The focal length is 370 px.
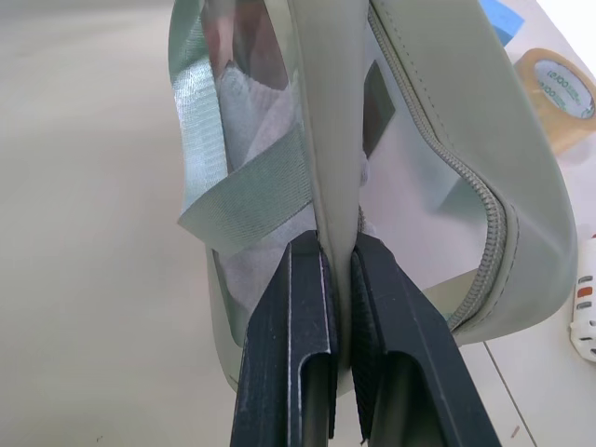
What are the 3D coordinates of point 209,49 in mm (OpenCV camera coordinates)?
(-40, -82, 173)

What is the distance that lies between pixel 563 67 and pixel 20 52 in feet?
1.540

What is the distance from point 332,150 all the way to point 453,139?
0.146ft

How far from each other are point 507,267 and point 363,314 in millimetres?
41

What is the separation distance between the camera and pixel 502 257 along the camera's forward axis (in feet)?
0.273

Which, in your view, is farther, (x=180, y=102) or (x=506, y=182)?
(x=180, y=102)

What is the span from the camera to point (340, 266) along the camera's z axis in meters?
0.075

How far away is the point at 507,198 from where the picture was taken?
0.094 meters

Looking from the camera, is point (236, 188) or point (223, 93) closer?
point (236, 188)

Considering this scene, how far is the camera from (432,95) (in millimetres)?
107

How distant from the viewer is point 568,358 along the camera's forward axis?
0.261m

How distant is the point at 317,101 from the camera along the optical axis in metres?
0.080

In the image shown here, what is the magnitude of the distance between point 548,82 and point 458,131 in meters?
0.360

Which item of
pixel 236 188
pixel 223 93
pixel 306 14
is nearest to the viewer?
pixel 306 14

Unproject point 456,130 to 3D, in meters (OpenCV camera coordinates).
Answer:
(0.047, -0.026, 0.105)

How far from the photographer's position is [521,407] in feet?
0.764

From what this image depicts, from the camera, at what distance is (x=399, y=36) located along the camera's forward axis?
0.110 meters

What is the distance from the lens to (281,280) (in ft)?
0.224

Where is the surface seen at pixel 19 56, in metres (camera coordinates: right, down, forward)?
(-0.173, -0.105, 0.230)

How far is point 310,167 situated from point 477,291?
0.155 ft

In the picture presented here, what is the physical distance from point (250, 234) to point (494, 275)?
70mm

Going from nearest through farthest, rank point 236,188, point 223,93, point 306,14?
1. point 306,14
2. point 236,188
3. point 223,93
